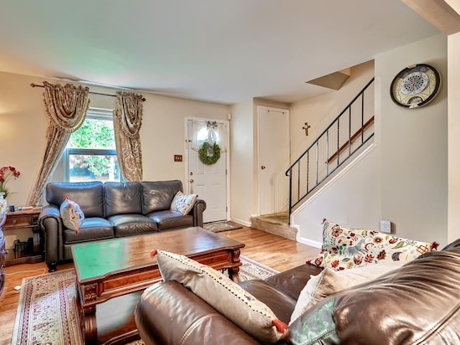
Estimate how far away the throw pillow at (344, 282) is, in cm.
78.9
